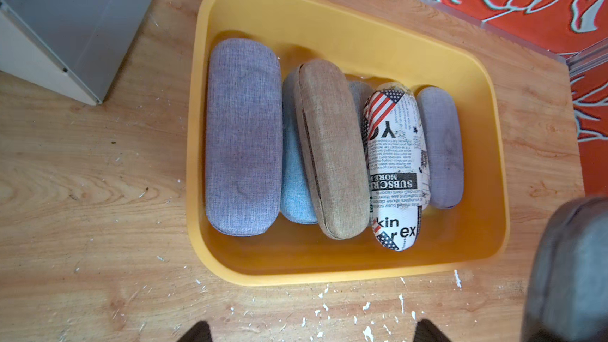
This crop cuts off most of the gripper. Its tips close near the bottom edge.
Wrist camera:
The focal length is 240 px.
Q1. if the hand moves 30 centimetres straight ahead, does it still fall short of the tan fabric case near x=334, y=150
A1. No.

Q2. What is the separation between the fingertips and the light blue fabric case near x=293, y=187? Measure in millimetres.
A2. 151 millimetres.

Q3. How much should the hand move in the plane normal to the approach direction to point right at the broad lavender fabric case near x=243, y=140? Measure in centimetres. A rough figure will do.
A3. Left 6 centimetres / up 4 centimetres.

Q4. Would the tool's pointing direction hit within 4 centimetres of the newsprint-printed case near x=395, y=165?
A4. No.

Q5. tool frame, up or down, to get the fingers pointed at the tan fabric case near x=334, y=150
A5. Up.

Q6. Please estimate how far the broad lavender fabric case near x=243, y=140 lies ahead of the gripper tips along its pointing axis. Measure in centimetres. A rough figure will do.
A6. 13 centimetres.

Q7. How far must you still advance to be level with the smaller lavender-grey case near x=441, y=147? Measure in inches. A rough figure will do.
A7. 10 inches.

